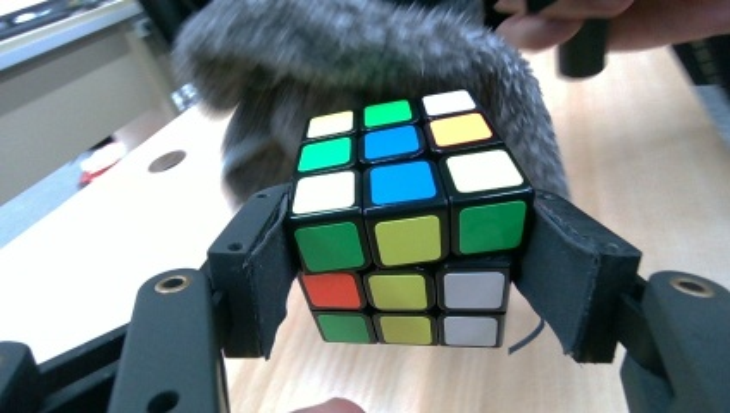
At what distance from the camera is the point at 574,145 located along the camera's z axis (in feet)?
0.965

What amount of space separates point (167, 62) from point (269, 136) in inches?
72.42

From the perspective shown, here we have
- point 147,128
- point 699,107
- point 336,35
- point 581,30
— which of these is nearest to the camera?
point 336,35

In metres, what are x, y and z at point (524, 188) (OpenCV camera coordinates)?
(0.031, -0.004, 0.073)

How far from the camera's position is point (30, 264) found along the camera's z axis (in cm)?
33.5

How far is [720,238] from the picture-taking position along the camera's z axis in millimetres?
204

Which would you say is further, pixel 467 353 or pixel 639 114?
pixel 639 114

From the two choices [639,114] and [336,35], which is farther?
[639,114]

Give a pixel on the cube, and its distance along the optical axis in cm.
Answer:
(405, 233), 7.8 cm

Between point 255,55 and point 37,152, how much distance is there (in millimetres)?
1645

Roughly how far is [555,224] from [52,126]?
5.789 ft

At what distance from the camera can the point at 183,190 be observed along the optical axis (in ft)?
1.232

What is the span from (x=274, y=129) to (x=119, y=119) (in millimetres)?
1762

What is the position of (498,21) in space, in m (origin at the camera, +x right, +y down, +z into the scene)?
(0.070, -0.096, 0.193)

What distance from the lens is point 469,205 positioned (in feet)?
0.243

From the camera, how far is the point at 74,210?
394 millimetres

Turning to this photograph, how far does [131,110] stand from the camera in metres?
1.600

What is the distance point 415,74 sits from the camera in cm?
13.7
